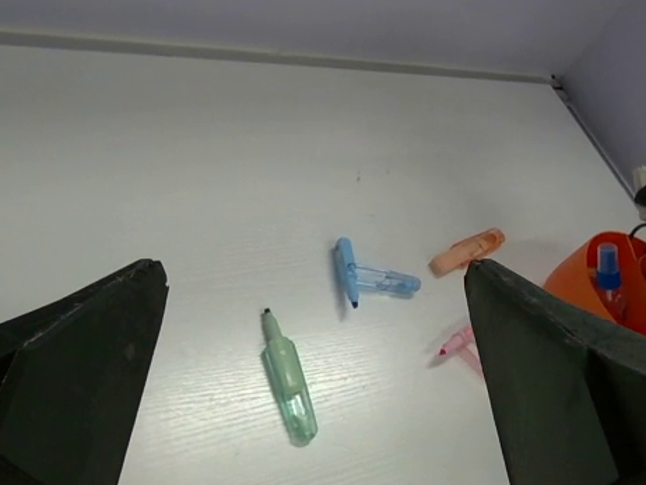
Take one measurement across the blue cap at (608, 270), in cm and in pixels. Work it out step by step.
Actual size ≈ 4.4 cm
Endpoints: (608, 243), (608, 290)
Size in the image = 290 - 243 = 47 px
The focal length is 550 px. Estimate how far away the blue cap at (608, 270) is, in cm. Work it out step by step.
Distance from the camera = focal length × actual size / size in the image = 550 × 4.4 / 47 = 51.5 cm
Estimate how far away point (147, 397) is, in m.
0.412
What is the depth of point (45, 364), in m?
0.089
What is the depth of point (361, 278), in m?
0.544
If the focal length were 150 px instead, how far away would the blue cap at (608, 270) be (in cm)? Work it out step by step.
Distance from the camera = focal length × actual size / size in the image = 150 × 4.4 / 47 = 14.0 cm
